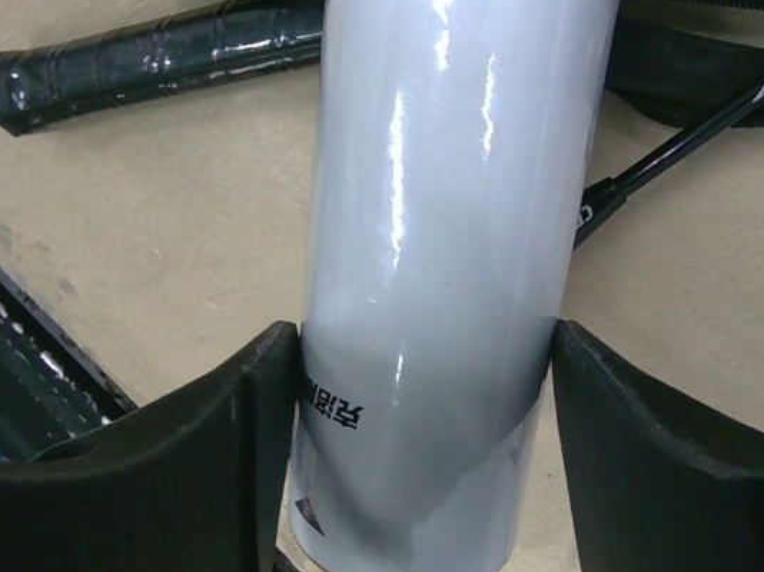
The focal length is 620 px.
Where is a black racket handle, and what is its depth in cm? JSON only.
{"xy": [238, 40], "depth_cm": 19.3}
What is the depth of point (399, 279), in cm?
11.8
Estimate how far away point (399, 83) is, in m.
0.112
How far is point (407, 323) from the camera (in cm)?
12.0
